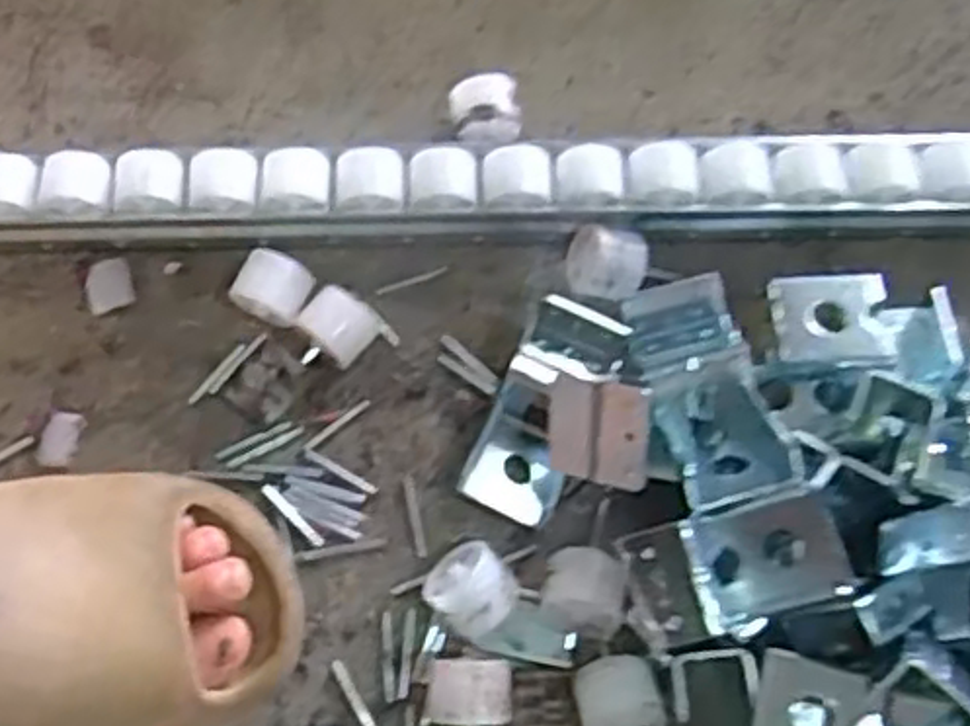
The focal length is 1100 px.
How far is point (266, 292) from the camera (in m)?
0.523
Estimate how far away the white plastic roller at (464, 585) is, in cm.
48.9
